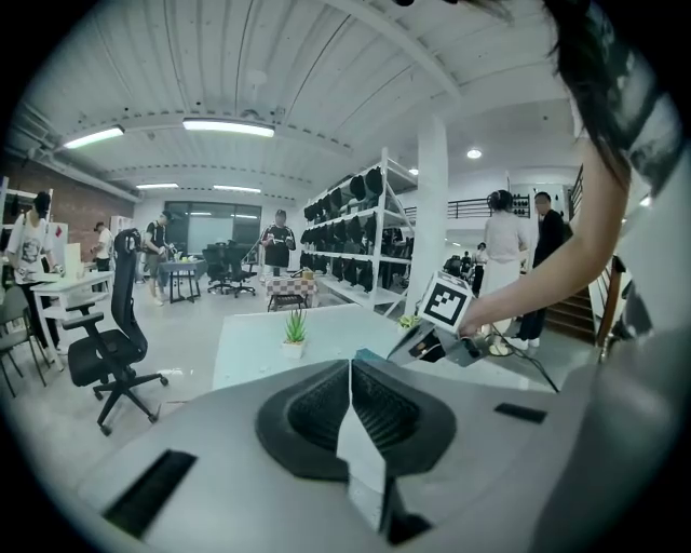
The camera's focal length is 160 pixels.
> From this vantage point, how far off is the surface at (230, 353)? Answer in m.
0.35 metres.
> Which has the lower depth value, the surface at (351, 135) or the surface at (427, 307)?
The surface at (427, 307).
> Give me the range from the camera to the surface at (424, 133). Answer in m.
1.30 metres.
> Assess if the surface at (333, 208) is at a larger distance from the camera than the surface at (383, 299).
Yes.
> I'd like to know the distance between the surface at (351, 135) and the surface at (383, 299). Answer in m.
2.51 metres.
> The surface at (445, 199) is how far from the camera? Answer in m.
1.37 metres.
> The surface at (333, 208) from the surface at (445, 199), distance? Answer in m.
1.32 metres.
